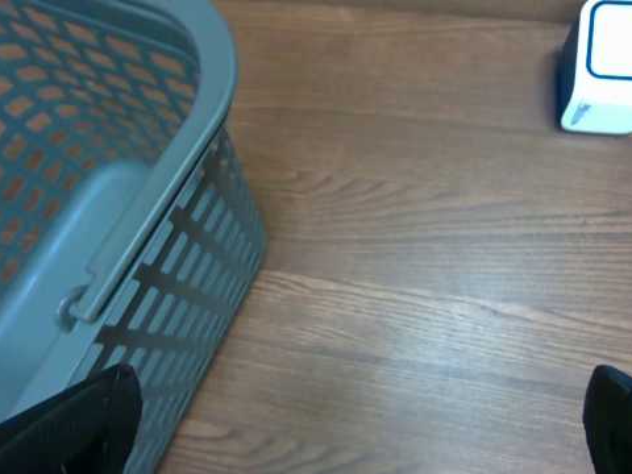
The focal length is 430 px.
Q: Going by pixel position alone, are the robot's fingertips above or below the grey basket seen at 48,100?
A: Below.
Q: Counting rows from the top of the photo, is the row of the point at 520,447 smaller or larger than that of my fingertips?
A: Larger.
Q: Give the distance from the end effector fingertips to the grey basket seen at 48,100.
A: About 0.443m.
